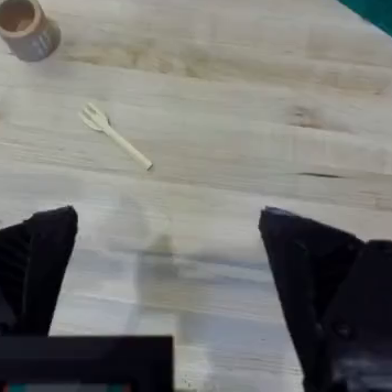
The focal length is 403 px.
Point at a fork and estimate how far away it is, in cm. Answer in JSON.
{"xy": [115, 133], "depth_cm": 49.2}
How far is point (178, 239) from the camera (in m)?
0.476
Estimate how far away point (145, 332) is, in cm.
46.1
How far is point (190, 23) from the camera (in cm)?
52.1
